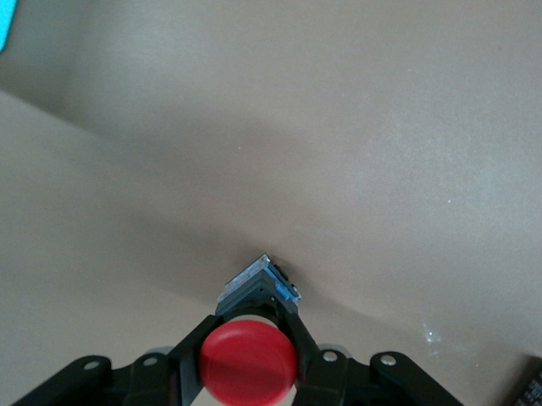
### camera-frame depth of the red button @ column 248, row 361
Roughly 12.3cm

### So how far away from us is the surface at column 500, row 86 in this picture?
Roughly 17.5cm

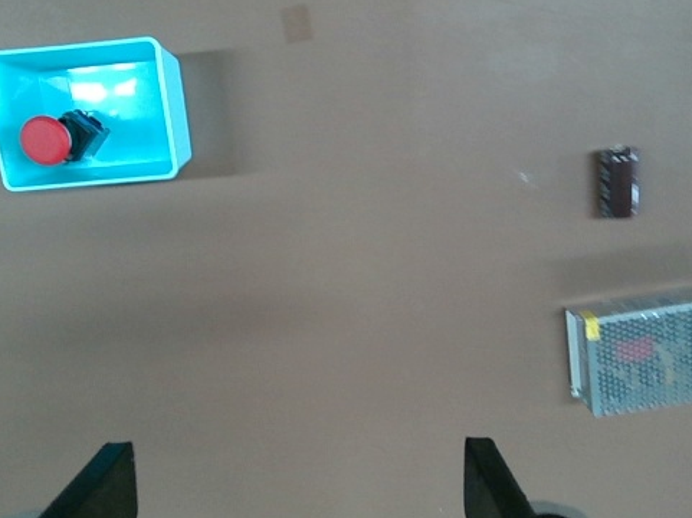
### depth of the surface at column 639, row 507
Roughly 60.1cm

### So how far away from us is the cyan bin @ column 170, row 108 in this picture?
Roughly 44.0cm

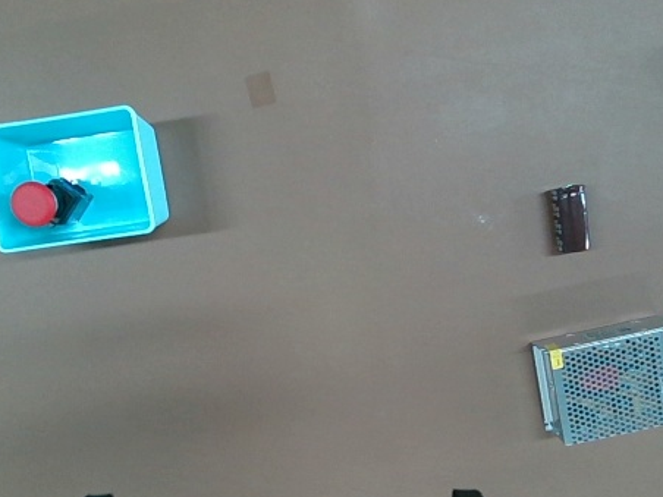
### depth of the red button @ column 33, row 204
Roughly 48.0cm

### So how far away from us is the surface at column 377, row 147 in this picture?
Roughly 55.2cm

